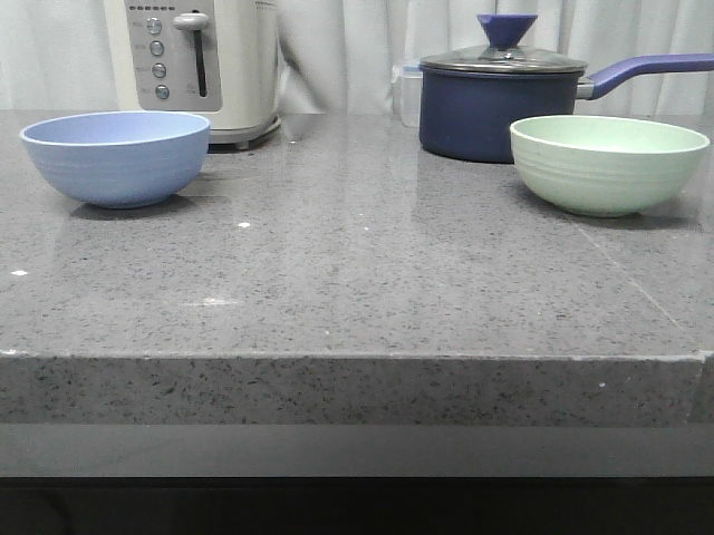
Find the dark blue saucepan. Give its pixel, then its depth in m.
(472, 99), 0.528 m
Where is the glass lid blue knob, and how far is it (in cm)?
(508, 32), 55.4 cm
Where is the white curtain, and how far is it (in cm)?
(338, 56), 83.6 cm
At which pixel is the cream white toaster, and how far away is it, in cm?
(213, 60), 54.2 cm
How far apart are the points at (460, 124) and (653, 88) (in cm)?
48.0
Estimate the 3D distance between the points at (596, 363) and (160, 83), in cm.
48.7
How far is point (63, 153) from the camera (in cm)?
36.5
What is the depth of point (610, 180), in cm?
36.0
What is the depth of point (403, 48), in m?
0.814
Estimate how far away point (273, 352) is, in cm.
24.5
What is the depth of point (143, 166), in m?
0.381
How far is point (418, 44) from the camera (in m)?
0.794
